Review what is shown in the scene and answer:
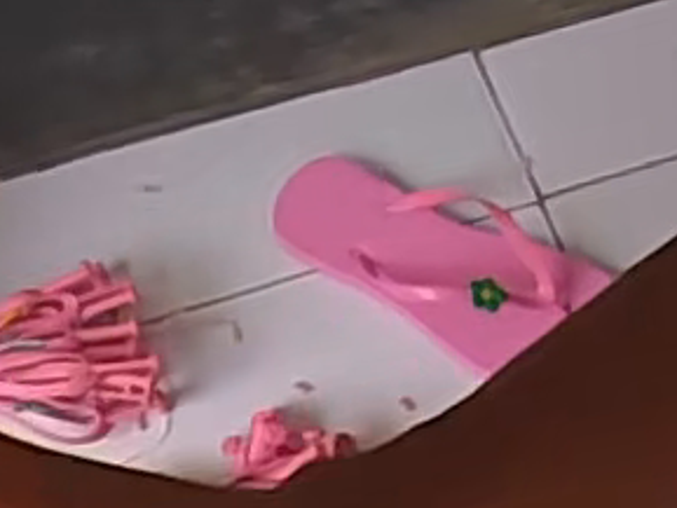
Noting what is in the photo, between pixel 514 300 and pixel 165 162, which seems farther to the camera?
pixel 165 162

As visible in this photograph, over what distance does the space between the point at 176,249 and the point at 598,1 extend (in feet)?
1.088

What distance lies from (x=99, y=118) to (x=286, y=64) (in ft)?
0.416

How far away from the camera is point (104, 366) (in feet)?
2.563

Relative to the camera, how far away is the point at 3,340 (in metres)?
0.800

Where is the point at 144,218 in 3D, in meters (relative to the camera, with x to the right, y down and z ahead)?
(-0.127, -0.023, 0.888)

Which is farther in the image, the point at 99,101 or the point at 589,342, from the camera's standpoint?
the point at 99,101

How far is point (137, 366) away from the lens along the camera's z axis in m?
0.770

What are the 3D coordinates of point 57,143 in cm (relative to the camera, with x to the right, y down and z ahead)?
(-18.5, -7.2, 89.6)

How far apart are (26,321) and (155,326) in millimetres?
81

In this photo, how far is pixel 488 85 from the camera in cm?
91.5

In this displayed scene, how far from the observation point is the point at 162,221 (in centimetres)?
89.0

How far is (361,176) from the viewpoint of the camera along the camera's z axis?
0.870 metres

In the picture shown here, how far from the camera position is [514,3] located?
900 mm

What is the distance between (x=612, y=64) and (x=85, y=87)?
0.351m

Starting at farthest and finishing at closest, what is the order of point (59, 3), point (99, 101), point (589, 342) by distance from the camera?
1. point (99, 101)
2. point (59, 3)
3. point (589, 342)

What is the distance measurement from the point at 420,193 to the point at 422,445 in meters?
0.550

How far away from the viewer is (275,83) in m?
0.902

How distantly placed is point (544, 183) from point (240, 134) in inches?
8.01

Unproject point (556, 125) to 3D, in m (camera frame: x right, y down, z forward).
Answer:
(0.144, -0.085, 0.899)

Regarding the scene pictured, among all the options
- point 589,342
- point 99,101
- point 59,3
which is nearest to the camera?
point 589,342

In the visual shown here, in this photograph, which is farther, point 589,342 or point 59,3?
point 59,3

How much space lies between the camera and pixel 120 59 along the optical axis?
845mm
